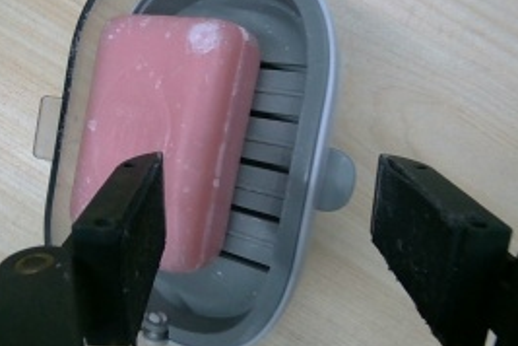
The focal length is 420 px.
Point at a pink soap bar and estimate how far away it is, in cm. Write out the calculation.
Position in the image: (179, 63)
Edge pixels: (85, 123), (239, 154)
Apparent span = √((239 − 85)² + (154 − 123)²) = 157 px
Actual span ≈ 5.8 cm
Depth = focal length × actual span / apparent span = 420 × 5.8 / 157 = 15.5 cm
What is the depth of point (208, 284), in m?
0.149
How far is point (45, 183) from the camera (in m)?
0.194
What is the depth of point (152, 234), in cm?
8.5
